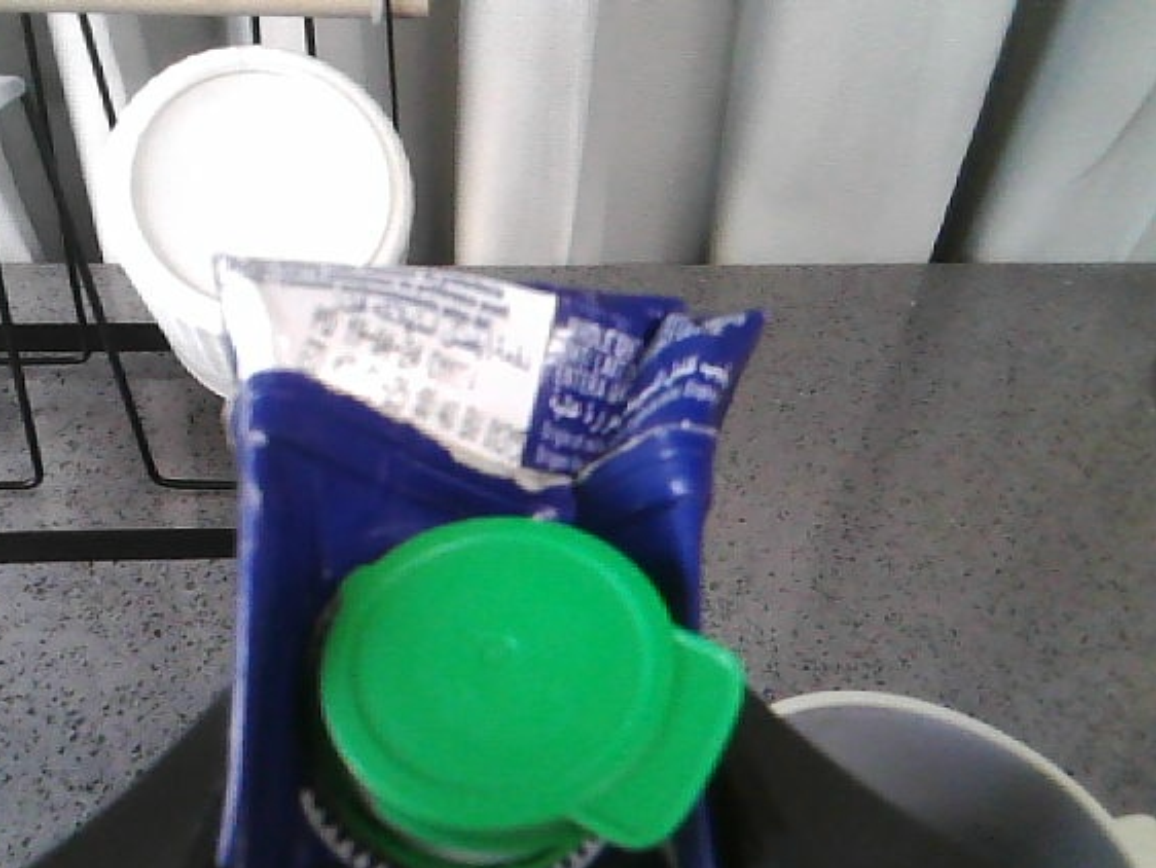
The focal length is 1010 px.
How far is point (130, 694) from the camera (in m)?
0.309
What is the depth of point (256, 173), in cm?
24.3
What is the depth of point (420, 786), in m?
0.075
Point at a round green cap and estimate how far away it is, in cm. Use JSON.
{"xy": [511, 702], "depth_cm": 7.8}
